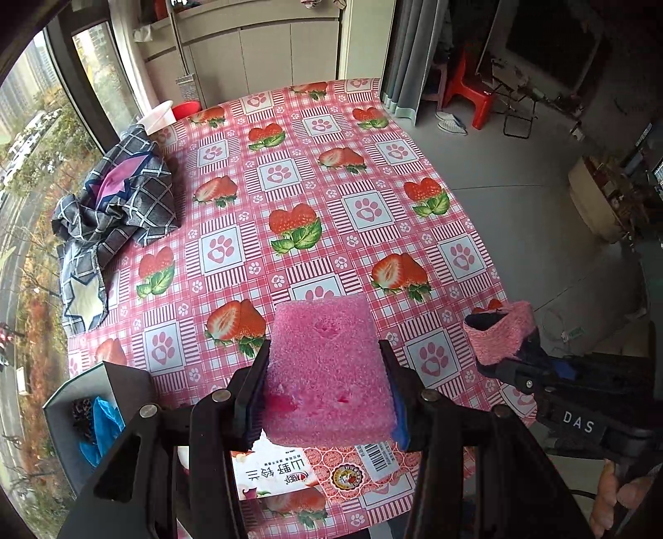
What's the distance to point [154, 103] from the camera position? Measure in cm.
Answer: 98.4 cm, roughly.
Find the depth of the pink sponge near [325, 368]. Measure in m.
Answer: That's 0.093 m.
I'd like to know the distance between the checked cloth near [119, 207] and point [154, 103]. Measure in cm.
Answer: About 133.3 cm apart.
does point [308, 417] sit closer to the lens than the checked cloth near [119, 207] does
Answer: yes
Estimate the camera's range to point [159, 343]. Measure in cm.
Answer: 31.0 cm or so.
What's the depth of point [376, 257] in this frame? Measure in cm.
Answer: The camera is 37.2 cm from point [376, 257].
